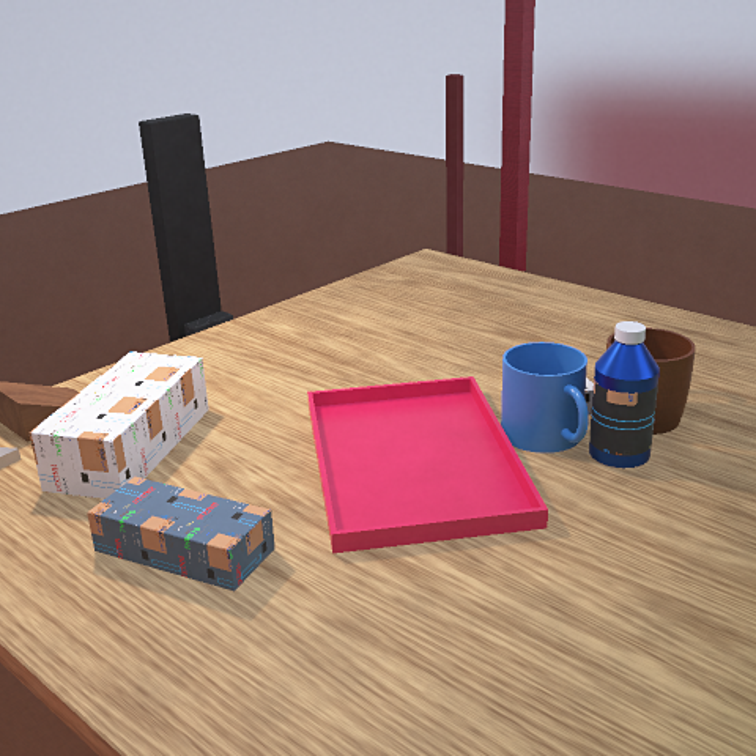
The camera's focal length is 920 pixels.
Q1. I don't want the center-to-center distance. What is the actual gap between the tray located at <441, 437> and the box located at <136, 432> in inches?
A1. 4.8

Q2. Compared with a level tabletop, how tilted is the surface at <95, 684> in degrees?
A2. 0

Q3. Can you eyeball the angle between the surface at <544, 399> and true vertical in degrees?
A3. 0

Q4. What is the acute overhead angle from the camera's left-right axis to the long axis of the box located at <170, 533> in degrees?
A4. 26

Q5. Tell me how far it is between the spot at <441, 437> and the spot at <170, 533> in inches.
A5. 13.6

